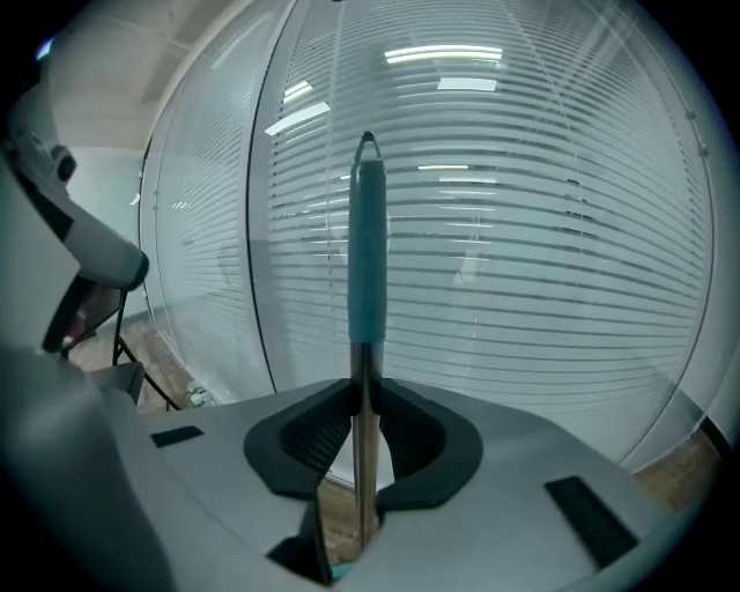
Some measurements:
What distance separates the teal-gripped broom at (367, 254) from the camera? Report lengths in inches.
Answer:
3.9
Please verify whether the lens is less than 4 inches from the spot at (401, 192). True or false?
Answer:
False
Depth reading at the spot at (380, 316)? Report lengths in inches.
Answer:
4.0
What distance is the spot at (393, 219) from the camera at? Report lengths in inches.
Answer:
9.0
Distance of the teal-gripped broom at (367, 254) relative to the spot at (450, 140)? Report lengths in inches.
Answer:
8.7
